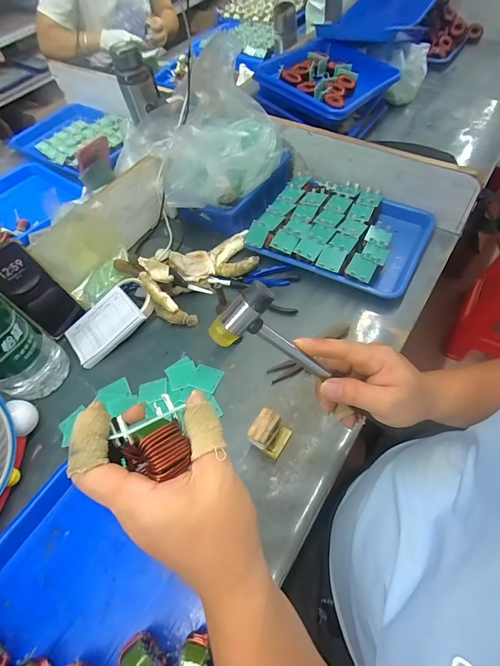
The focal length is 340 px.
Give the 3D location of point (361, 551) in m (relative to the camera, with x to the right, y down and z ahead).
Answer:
(0.114, 0.222, 0.327)

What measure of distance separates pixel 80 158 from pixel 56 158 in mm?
264

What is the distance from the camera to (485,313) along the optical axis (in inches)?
45.74

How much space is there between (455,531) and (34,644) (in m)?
0.49

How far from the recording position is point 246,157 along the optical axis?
64.4 centimetres

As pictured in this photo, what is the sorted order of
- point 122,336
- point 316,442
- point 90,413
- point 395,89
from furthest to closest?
point 395,89 → point 122,336 → point 316,442 → point 90,413

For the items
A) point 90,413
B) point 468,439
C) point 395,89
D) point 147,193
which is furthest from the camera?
point 395,89

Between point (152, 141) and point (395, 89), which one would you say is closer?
point (152, 141)

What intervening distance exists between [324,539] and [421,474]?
0.705 ft

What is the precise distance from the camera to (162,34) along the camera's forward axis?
1256 millimetres

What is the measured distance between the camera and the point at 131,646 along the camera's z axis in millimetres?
371

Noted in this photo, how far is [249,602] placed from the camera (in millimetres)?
219

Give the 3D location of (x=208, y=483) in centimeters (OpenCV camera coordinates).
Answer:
(-2.6, 10.2, 22.7)

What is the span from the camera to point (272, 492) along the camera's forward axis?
18.32 inches

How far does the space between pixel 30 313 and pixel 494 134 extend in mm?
1135

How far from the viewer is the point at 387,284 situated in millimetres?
652

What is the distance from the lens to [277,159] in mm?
744

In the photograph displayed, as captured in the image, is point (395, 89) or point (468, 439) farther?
point (395, 89)

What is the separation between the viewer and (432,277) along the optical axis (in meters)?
0.63

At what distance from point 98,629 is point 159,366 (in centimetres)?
35.7

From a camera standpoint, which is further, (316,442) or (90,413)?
(316,442)

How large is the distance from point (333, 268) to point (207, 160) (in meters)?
0.29

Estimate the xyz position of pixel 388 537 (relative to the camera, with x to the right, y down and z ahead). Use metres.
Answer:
(0.136, 0.200, 0.313)
